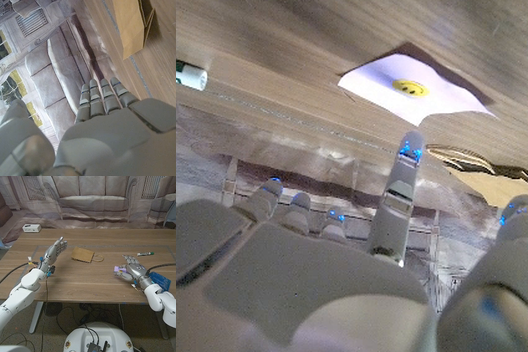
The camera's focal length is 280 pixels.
**Question:** Hey, which is nearer the camera, the point at (297, 128) or the sticker located at (410, 86)?
**Answer:** sticker located at (410, 86)

**Question:** Would you say the point at (486, 71) lies more than 60 millimetres from where the camera is?
**Answer:** Yes

**Question:** Can you tell how far the point at (324, 82) is from the camera? Give it in mm. A rough figure will do. Leave out the unit.
**Answer:** 211

**Question:** How much greater is the camera distance to the point at (507, 130) than to the point at (373, 16)? Give it in mm. A rough figure will do. Leave out the unit.
**Answer:** 88

**Question:** Is the point at (196, 123) farther from the camera than the point at (232, 60), or is it the other way around?
**Answer:** point at (196, 123)

